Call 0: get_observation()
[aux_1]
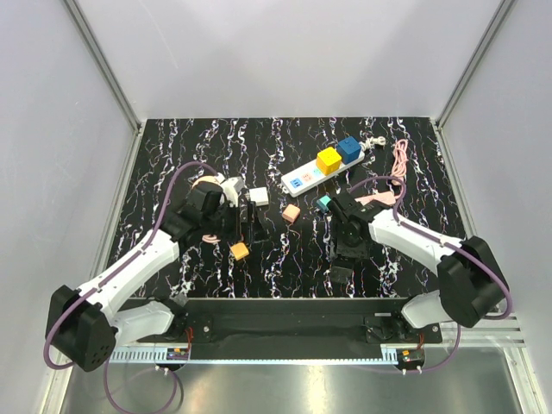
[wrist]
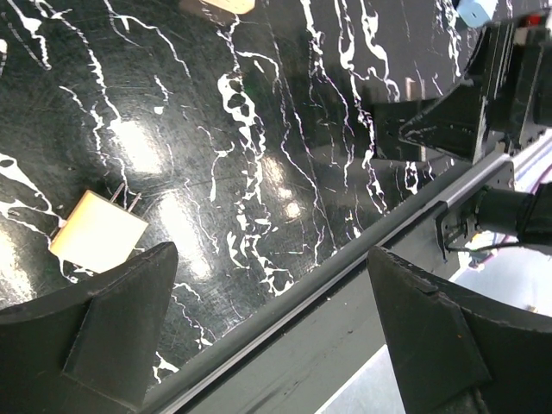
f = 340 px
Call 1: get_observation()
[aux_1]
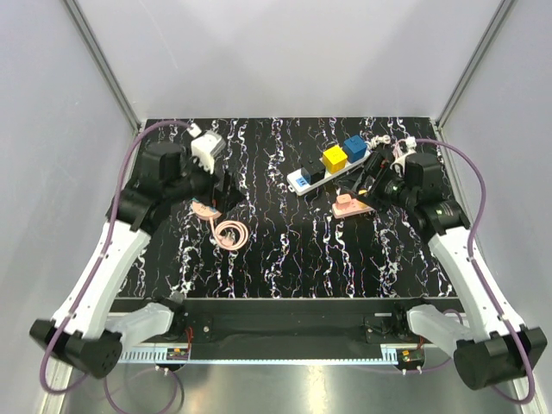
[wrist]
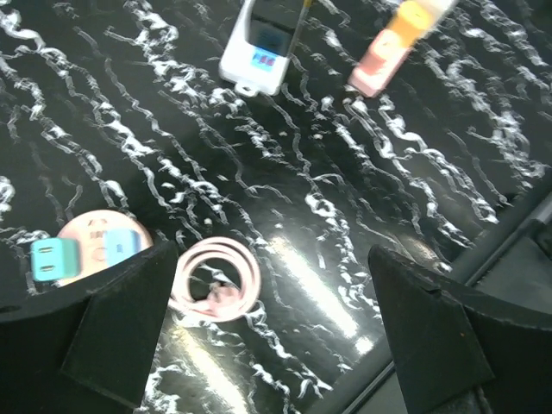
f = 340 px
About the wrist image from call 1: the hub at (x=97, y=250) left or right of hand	Left.
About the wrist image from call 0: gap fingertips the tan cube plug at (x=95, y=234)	5 in.
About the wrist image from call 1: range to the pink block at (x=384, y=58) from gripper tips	15 in.
